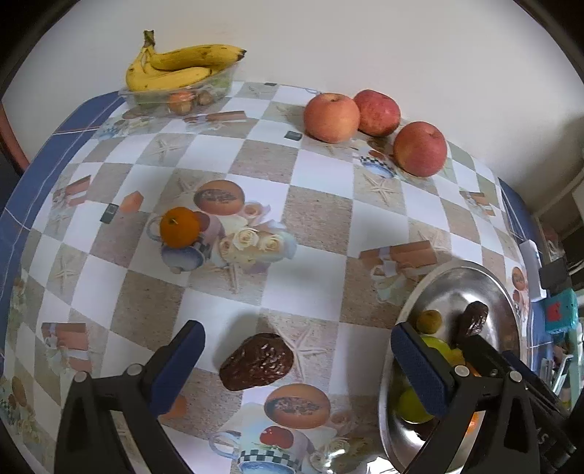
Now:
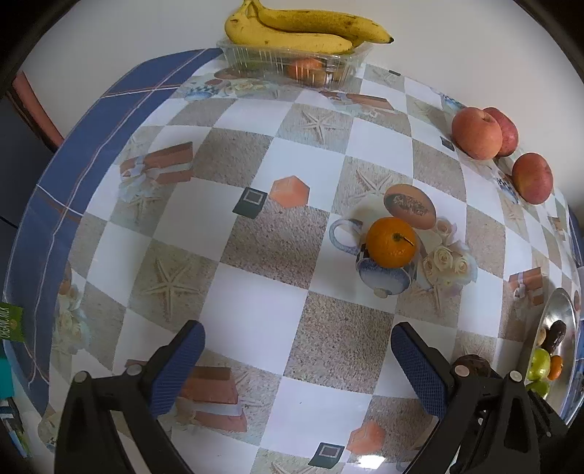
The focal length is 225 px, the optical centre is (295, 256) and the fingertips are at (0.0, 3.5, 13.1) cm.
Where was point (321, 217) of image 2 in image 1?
[144, 217]
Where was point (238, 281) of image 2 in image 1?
[94, 265]
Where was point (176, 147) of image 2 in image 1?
[82, 179]
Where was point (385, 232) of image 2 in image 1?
[166, 218]
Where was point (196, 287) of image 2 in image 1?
[76, 271]
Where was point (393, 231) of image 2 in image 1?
[170, 217]
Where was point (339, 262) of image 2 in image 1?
[150, 248]
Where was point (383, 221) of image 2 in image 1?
[169, 211]
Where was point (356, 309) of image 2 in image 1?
[154, 282]
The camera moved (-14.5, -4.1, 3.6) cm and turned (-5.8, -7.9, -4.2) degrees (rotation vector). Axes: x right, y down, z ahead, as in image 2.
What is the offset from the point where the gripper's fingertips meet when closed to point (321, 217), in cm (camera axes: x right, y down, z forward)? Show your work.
Match in image 1: (144, 217)
Lens distortion: too large to triangulate
Estimated depth ≈ 17.0 cm
Right of the camera = (x - centre x) * depth / focal length = (321 - 295) * 17.0 / 225 = 2.0 cm
Down from the camera = (y - centre y) * depth / focal length = (217 - 256) * 17.0 / 225 = -2.9 cm
Offset = (right, down, depth) - fingertips = (2.0, -2.9, 17.0) - (0.0, 3.5, 13.1) = (2.0, -6.4, 3.9) cm
Between the fingers? no
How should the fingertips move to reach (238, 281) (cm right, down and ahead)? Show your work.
Match in image 1: (94, 265)
Lens distortion: too large to triangulate
Estimated depth ≈ 15.5 cm
Right of the camera = (x - centre x) * depth / focal length = (238 - 295) * 15.5 / 225 = -3.9 cm
Down from the camera = (y - centre y) * depth / focal length = (281 - 256) * 15.5 / 225 = 1.7 cm
Offset = (right, down, depth) - fingertips = (-3.9, 1.7, 15.5) - (0.0, 3.5, 13.1) = (-3.9, -1.8, 2.4) cm
Between the fingers? no
